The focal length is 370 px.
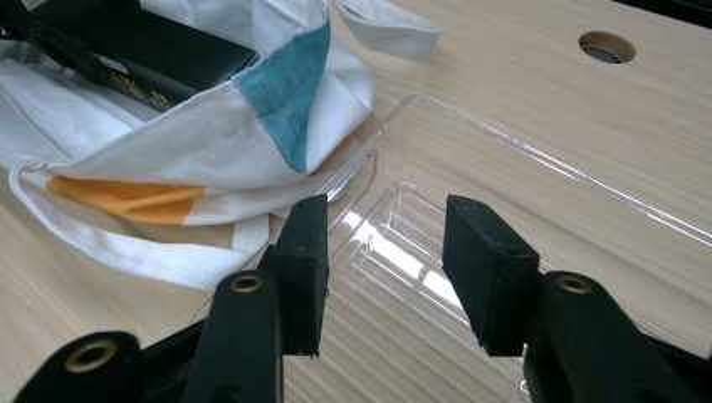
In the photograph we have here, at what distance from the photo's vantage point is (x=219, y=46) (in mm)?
248

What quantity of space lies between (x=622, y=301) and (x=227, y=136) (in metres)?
0.238

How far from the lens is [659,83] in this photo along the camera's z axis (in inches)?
12.25

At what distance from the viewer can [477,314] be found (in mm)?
81

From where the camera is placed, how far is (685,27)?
352 millimetres

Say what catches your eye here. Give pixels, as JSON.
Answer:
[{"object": "clear plastic tray", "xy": [539, 202]}]

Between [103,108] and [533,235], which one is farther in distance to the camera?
[103,108]

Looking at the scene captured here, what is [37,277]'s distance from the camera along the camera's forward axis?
0.220 m

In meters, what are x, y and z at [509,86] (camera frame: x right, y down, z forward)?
(0.132, -0.098, 0.310)

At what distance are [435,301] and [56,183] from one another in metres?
0.229

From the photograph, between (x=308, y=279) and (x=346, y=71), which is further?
(x=346, y=71)

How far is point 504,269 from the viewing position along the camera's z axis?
7.2 cm

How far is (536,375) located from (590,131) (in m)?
0.273

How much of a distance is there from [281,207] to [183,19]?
20.5 centimetres

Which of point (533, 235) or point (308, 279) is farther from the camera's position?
point (533, 235)

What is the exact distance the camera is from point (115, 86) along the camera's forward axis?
29.1 cm

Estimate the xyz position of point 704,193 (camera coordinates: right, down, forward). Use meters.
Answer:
(0.240, -0.005, 0.250)

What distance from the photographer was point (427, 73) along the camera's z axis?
32.0cm
